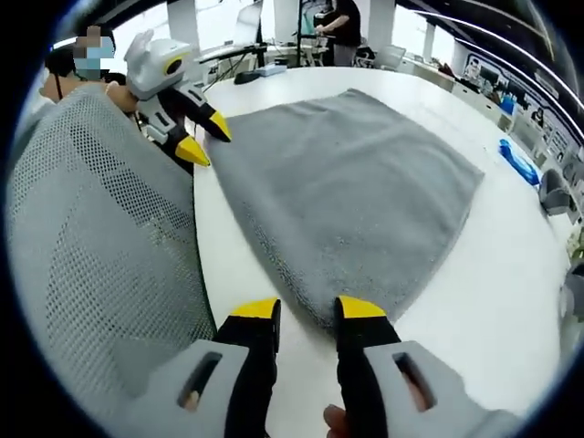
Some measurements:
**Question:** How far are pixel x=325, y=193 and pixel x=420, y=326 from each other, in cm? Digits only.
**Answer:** 15

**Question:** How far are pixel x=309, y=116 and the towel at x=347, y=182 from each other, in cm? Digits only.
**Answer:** 16

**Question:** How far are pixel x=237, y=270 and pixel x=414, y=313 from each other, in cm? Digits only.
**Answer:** 15

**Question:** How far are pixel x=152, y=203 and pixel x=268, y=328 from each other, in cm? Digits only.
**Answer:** 16

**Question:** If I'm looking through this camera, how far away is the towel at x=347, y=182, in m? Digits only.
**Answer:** 0.20

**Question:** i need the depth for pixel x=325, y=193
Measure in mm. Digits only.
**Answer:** 187

